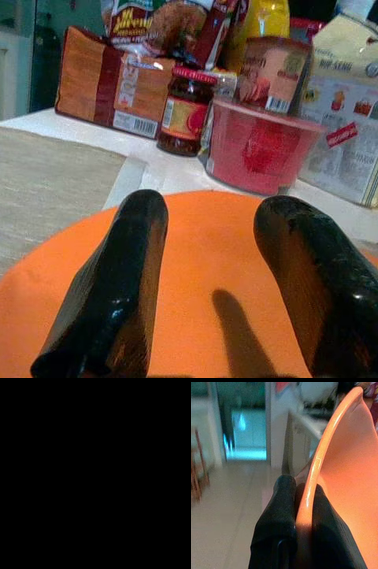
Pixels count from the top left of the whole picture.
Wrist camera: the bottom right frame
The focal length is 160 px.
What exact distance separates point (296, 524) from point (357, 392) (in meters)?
0.080

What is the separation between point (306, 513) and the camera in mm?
63

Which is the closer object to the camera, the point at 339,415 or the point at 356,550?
the point at 356,550

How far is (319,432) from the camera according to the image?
61.3 centimetres

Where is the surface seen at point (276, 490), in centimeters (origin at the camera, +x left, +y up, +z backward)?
(0.4, -0.7, -7.6)

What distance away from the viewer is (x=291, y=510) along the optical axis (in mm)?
63

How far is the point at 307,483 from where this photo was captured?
67mm

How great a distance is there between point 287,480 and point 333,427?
35 millimetres

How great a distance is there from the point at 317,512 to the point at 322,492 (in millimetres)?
17

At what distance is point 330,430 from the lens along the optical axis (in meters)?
0.074

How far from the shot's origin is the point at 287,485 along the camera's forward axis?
79 millimetres

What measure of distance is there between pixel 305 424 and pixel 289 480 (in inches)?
29.06

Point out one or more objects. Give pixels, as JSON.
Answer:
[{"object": "orange wall", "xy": [349, 468]}]

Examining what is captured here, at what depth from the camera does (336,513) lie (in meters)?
0.065

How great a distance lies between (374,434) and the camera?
0.138m

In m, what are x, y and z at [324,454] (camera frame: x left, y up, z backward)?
(-0.018, 0.009, -0.070)
